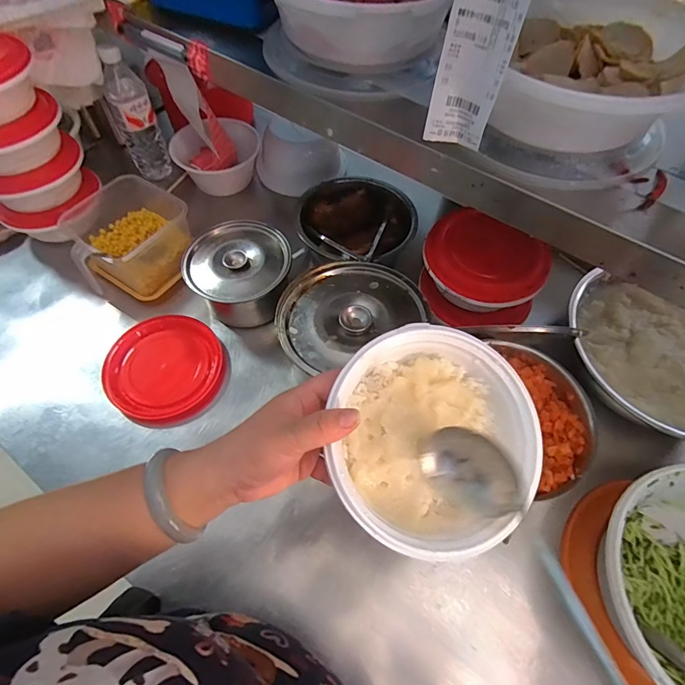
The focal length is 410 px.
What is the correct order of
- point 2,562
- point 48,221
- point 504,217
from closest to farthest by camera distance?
point 2,562 → point 504,217 → point 48,221

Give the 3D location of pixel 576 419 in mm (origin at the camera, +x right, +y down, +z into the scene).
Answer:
(283, 94, 498)

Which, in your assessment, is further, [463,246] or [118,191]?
[118,191]

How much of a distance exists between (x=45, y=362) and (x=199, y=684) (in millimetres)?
669

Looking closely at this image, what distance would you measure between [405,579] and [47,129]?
0.788m

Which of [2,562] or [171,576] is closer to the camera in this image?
[2,562]

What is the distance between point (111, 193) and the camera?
2.174 feet

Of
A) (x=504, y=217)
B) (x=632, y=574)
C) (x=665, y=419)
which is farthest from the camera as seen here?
(x=504, y=217)

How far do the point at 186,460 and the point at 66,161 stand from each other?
0.622 metres

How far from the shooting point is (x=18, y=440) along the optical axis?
56.3 centimetres

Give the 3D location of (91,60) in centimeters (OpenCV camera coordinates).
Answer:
(-39.4, -44.3, 64.0)

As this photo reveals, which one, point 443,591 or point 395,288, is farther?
point 395,288

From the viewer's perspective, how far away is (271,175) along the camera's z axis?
0.800 meters

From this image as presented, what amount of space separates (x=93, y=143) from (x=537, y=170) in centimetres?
86.9

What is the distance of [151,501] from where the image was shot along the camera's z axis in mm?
282

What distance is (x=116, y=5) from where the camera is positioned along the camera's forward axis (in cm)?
54.8

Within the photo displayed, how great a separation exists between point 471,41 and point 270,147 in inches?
20.85

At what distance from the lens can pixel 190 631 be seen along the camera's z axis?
23.4cm

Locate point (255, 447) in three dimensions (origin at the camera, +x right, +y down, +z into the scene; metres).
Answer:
(-0.060, 0.072, 0.280)

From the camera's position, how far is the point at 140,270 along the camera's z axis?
62.8 cm

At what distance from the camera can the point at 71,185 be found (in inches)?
26.30

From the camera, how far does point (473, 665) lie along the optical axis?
17.64 inches

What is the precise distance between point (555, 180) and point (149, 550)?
18.85 inches
